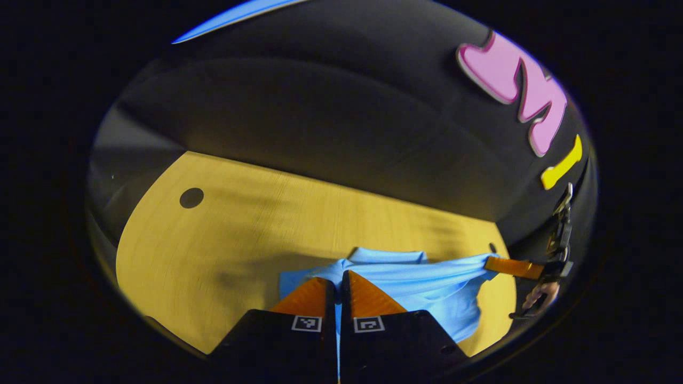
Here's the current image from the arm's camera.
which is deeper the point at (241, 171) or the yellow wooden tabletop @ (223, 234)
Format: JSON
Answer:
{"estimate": "point at (241, 171)"}
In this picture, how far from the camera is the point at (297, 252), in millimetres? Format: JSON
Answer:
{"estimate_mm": 252}
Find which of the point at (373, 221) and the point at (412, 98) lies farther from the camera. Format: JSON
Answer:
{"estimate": "point at (373, 221)"}
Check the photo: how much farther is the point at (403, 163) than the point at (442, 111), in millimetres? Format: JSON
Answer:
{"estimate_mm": 97}
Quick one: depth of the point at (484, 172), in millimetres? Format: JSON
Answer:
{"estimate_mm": 236}
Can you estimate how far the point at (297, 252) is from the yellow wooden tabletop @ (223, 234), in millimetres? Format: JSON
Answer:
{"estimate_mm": 130}
